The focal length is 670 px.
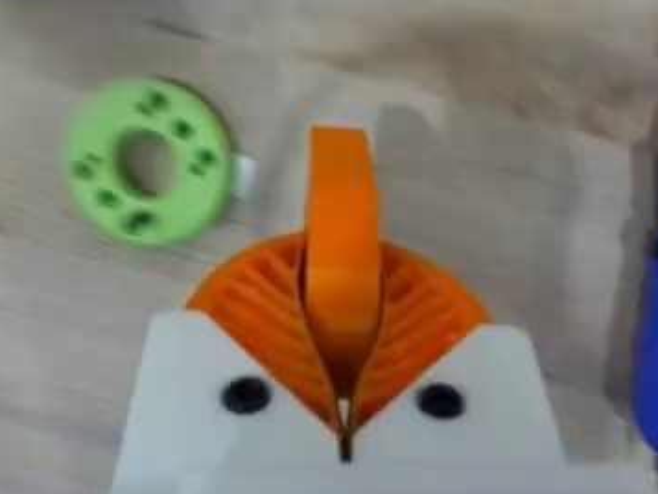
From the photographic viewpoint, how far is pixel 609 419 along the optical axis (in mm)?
391

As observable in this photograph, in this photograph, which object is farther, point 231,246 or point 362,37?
point 231,246

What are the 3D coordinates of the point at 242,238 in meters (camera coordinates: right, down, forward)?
(-0.049, -0.005, 0.383)

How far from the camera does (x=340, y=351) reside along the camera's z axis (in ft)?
0.564

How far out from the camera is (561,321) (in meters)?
0.381

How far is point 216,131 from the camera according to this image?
1.152 ft

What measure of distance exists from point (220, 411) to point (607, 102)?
0.971ft

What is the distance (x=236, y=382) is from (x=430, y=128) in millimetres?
247

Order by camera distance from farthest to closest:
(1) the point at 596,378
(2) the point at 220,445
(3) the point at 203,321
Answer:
(1) the point at 596,378 → (3) the point at 203,321 → (2) the point at 220,445

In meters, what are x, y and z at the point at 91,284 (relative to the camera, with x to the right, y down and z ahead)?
(-0.139, 0.022, 0.395)

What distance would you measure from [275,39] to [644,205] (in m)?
0.218

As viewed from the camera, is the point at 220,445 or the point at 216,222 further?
the point at 216,222

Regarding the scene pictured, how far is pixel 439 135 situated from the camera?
363 millimetres

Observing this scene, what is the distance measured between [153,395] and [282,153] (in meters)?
0.244

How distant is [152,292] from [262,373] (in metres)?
0.262

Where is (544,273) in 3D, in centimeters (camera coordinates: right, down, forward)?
(12.0, 1.5, 37.6)

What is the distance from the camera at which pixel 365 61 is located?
35.7 cm

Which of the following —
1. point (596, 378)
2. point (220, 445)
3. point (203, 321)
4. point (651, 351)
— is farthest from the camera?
point (596, 378)

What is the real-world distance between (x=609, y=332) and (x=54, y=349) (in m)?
0.322

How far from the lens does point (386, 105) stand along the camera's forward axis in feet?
1.186

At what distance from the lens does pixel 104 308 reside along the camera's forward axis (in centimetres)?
39.8

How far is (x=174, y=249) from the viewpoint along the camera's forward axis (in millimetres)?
387

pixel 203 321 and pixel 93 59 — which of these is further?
pixel 93 59
